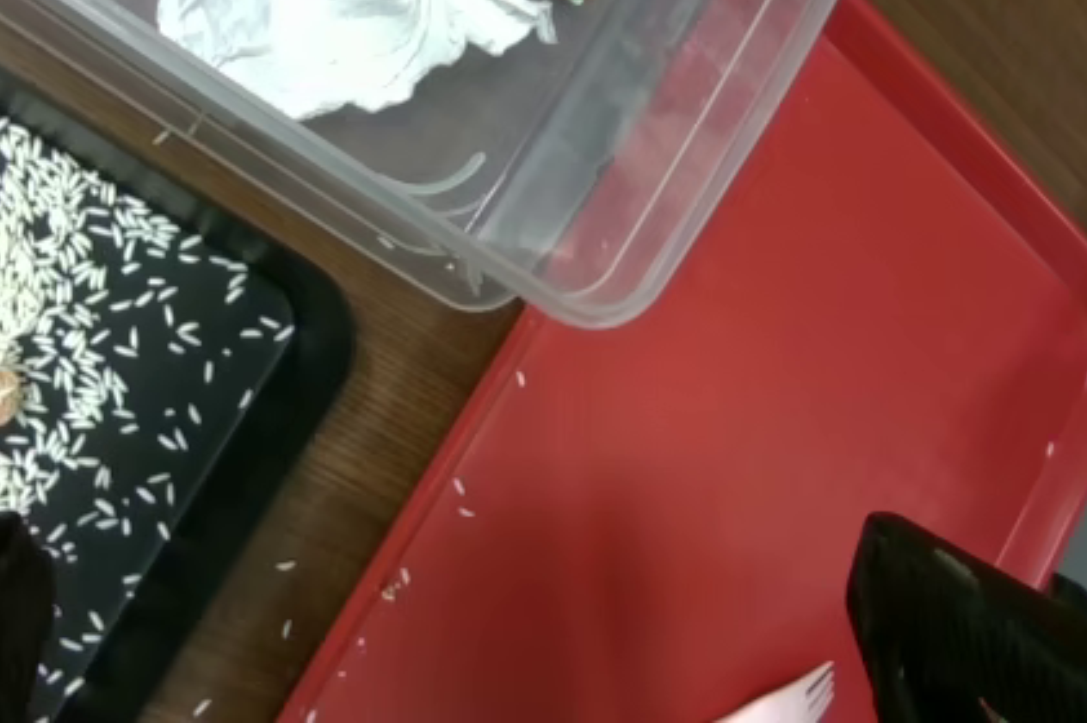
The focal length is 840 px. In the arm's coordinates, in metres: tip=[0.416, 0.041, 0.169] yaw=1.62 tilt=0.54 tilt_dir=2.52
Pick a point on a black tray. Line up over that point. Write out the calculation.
Black tray: at (262, 398)
Spot straight below the gripper: (248, 344)
Gap right in the picture ≈ 0.004 m
Gap up in the picture ≈ -0.017 m
Picture right, in the arm's axes = (cos(yaw), sin(yaw)) = (cos(1.62), sin(1.62)) = (-0.049, 0.999)
Picture up, in the arm's axes = (-sin(yaw), cos(yaw)) = (-0.999, -0.049)
Move = gap right · picture right + gap up · picture up = 0.004 · (-0.049, 0.999) + (-0.017) · (-0.999, -0.049) = (0.017, 0.005) m
Goal = tip + move = (0.416, 0.041) + (0.017, 0.005) = (0.433, 0.046) m
Distance to move = √(0.017² + 0.005²) = 0.018 m
Lined up before moving (within 0.02 m)? 0.018 < 0.02, so yes
